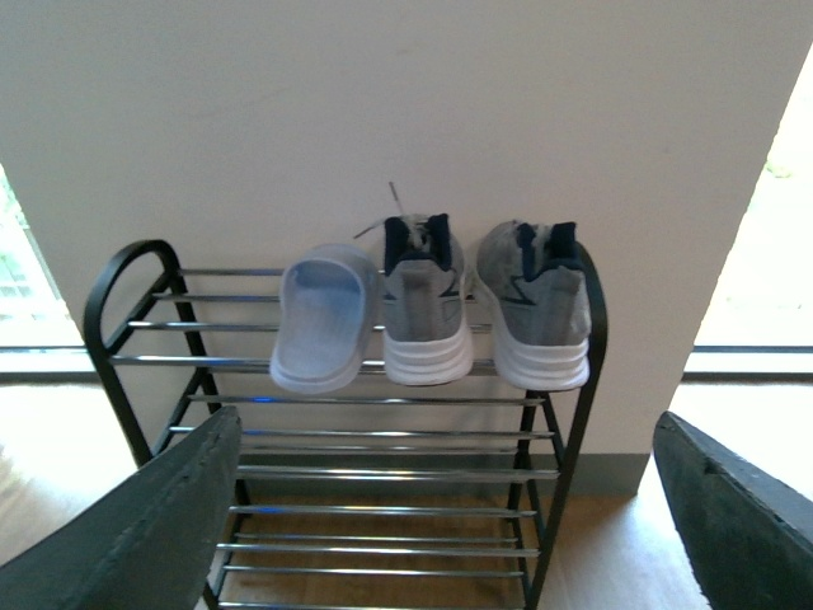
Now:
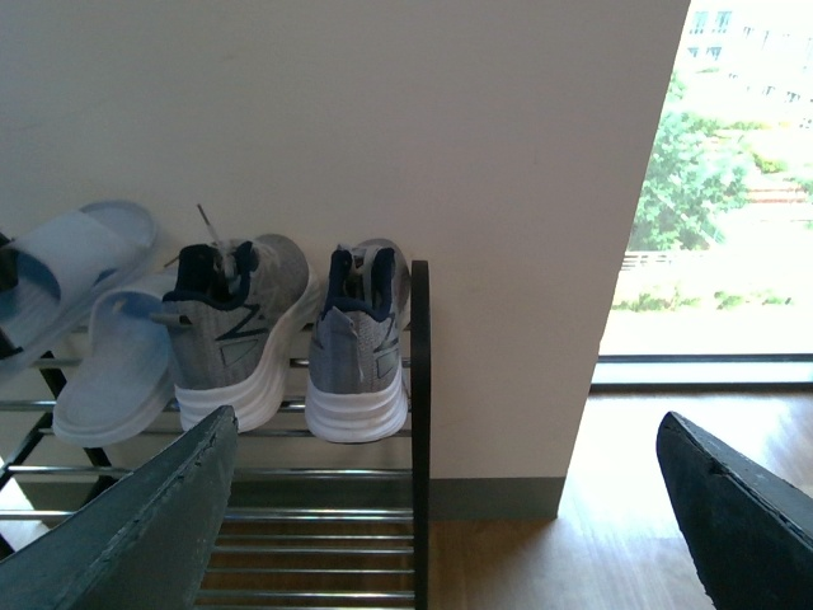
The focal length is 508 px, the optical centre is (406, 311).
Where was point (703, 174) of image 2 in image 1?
hidden
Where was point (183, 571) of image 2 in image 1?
on the gripper
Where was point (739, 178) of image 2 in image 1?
hidden
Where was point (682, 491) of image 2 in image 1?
on the gripper
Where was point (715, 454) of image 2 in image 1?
on the gripper
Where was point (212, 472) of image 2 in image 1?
on the gripper
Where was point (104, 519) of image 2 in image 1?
on the gripper
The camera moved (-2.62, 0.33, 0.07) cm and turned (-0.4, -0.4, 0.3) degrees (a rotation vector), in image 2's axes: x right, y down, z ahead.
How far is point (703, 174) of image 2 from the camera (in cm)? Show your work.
Match in image 1: hidden, so can't triangulate
Depth ~ 105.7 cm
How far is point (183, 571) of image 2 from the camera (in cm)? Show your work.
Match in image 1: it moves with the camera, so can't triangulate
Depth ~ 8.0 cm
